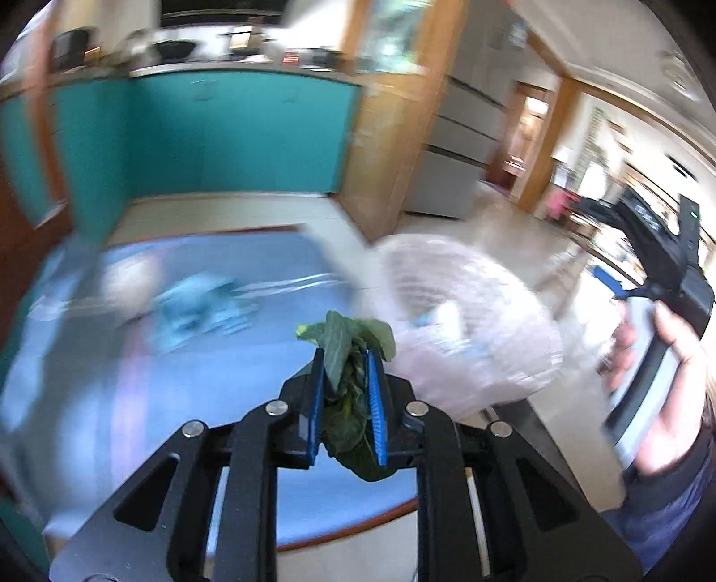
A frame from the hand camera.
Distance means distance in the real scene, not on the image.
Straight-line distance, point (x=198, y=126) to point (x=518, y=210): 3724 mm.
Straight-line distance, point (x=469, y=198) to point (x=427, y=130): 1089 mm.
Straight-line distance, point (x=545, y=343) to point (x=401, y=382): 342 mm.
